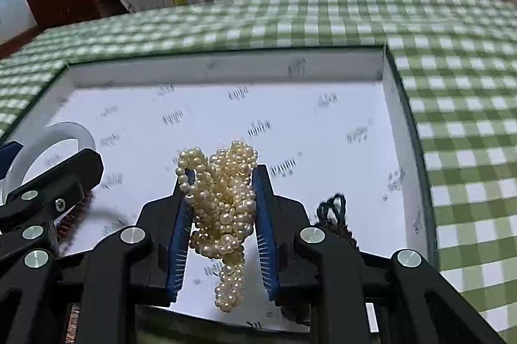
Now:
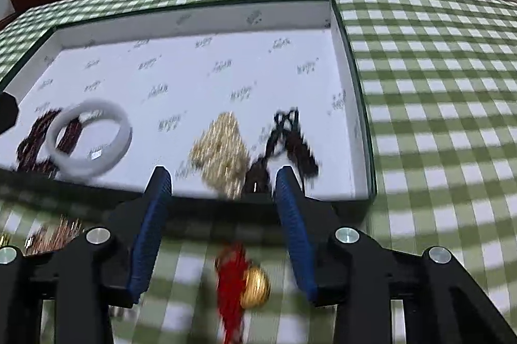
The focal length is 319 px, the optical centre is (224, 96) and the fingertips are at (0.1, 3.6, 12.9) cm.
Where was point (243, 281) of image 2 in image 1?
out of view
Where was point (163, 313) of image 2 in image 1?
out of view
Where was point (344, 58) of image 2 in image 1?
[401, 123]
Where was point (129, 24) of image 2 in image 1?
[152, 67]
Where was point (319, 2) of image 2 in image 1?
[370, 52]
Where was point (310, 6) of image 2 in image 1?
[359, 57]
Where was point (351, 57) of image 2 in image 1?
[412, 122]
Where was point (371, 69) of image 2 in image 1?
[429, 137]
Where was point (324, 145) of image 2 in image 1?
[378, 241]
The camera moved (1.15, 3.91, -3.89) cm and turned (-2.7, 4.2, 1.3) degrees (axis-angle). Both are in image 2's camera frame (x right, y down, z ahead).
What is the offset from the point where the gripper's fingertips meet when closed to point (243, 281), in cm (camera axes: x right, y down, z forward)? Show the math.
In image 1: out of view, so can't triangulate
Depth ≈ 13.5 cm
Right of the camera ≈ 0.9 cm
Down from the camera ≈ 8.9 cm
From the fingertips = (right, down, depth) − fingertips = (0.9, 8.9, 13.5) − (0.1, 3.6, 12.9) = (0.8, 5.3, 0.6) cm
Between the fingers? no
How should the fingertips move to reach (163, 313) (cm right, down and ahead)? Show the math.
In image 1: out of view, so can't triangulate
Depth ≈ 13.4 cm
Right of the camera ≈ -3.1 cm
Down from the camera ≈ 11.1 cm
From the fingertips = (right, down, depth) − fingertips = (-3.1, 11.1, 13.4) − (0.1, 3.6, 12.9) = (-3.2, 7.5, 0.5) cm
Between the fingers? no
